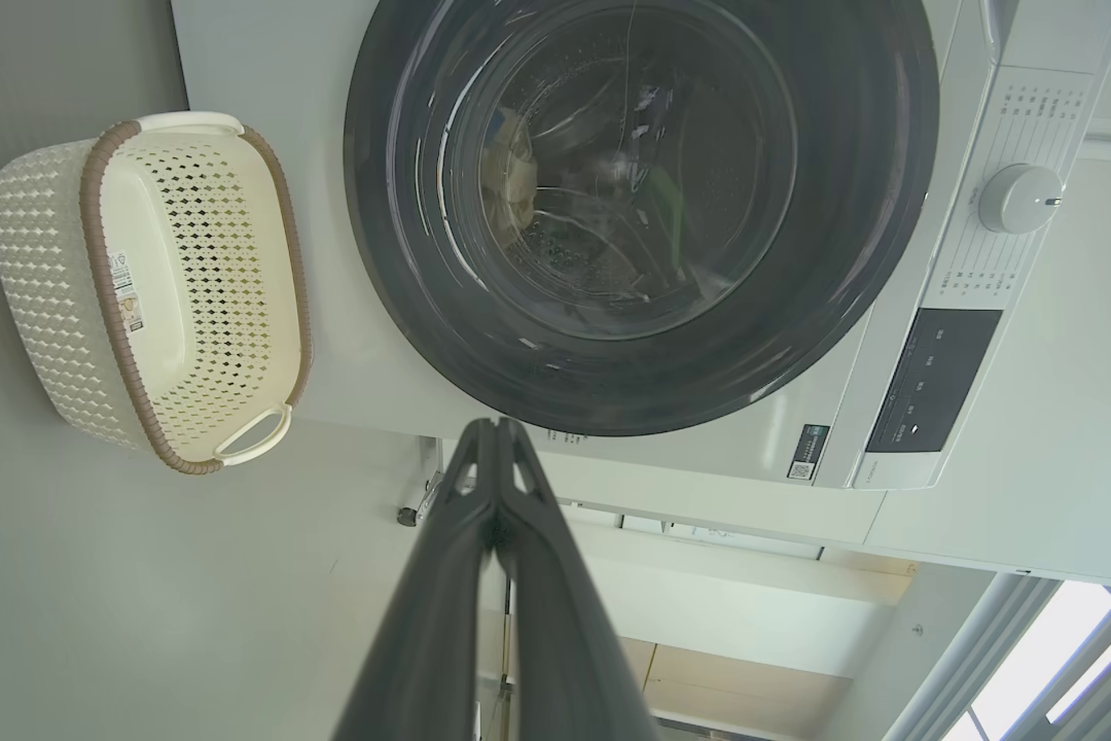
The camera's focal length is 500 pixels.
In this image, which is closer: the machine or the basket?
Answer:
the basket
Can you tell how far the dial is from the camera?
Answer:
approximately 37.4 cm
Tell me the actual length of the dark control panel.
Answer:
approximately 14.4 cm
